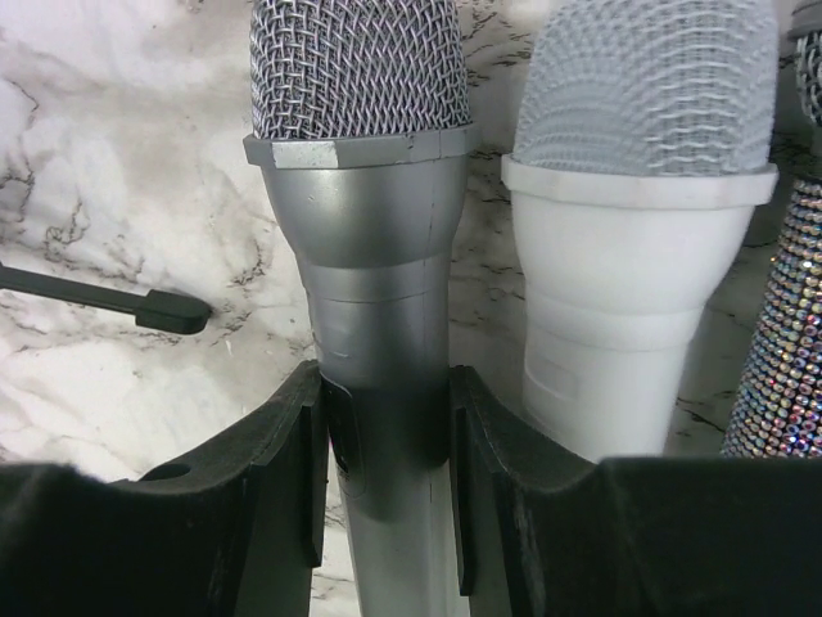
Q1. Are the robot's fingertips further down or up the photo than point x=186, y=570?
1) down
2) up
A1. 2

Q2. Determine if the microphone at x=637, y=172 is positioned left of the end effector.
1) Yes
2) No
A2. 2

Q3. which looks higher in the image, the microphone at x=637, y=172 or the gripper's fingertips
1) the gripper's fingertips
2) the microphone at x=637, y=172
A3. 2

